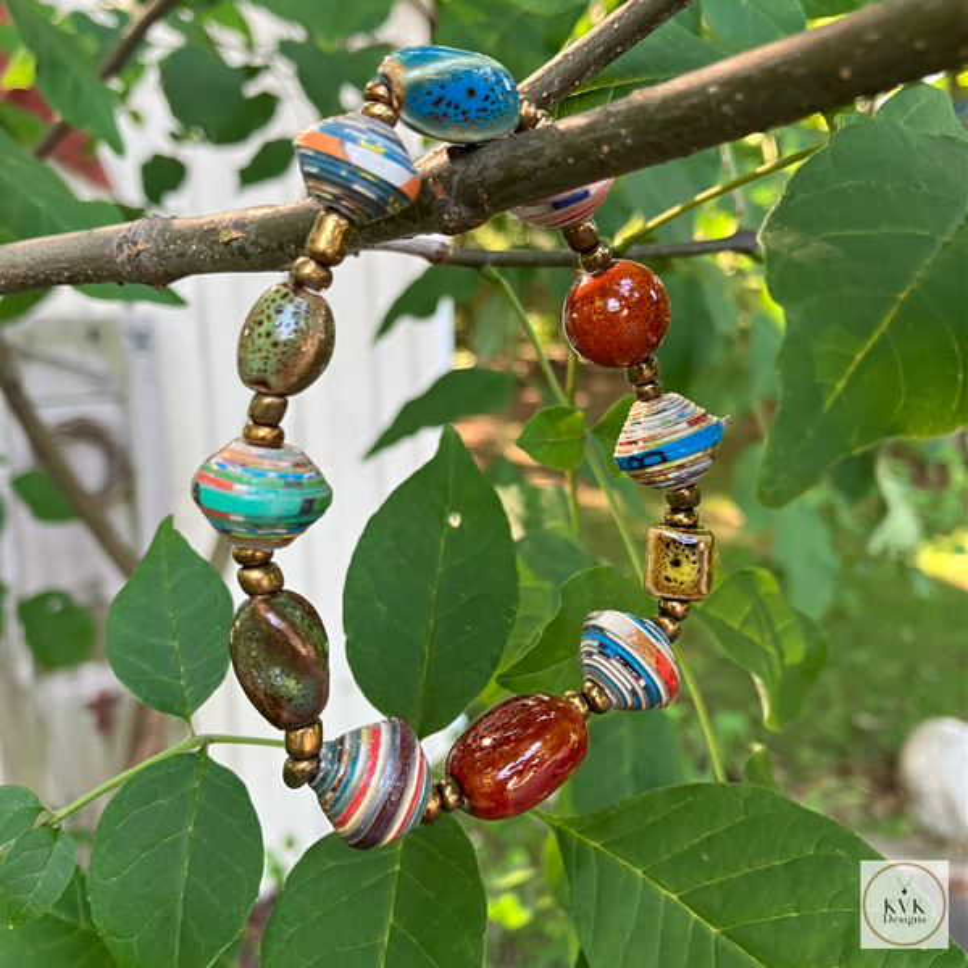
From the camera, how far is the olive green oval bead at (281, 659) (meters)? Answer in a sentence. Measured from the camera, the olive green oval bead at (281, 659) is 0.132 meters away.
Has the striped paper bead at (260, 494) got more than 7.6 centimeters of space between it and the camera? Yes
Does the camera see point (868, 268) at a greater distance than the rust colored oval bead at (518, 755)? No
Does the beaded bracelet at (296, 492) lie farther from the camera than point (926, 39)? Yes
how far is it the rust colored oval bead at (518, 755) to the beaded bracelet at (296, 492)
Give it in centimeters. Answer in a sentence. In the real scene, the rust colored oval bead at (518, 755) and the beaded bracelet at (296, 492) are separated by 3.6 centimeters, point to point.
